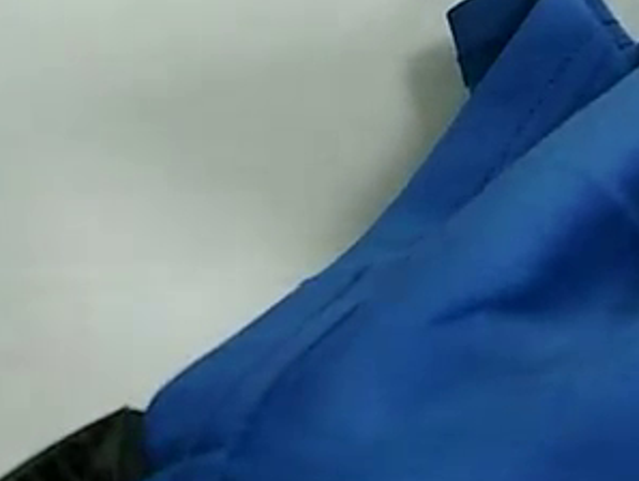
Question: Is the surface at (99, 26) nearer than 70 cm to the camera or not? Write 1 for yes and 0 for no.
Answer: 1

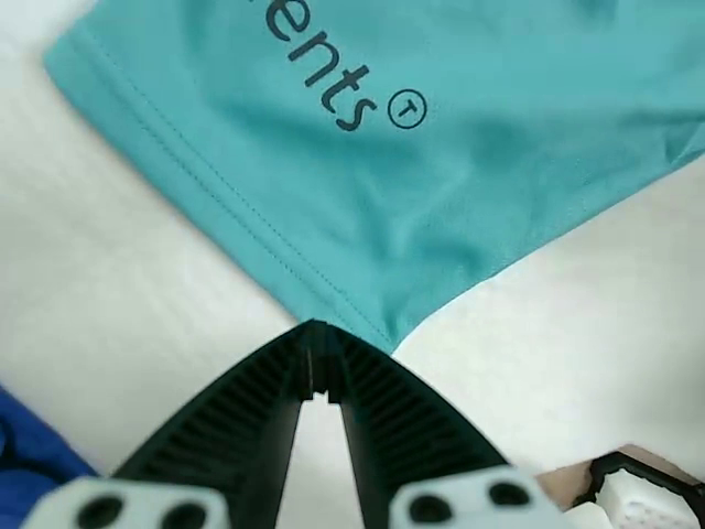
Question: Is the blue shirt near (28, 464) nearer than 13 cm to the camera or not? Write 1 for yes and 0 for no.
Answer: 0

